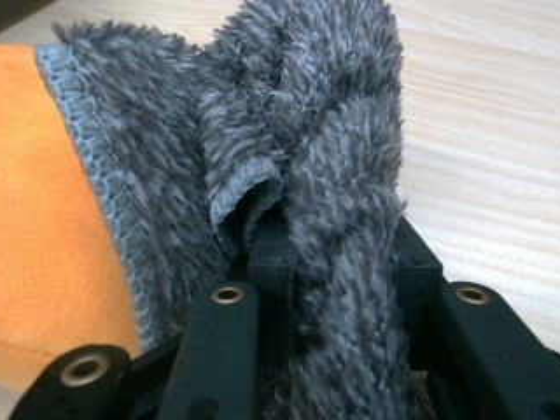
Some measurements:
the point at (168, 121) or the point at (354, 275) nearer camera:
The point at (354, 275)
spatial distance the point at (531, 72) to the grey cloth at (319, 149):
236 mm
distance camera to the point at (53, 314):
103 mm
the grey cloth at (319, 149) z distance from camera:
84 mm
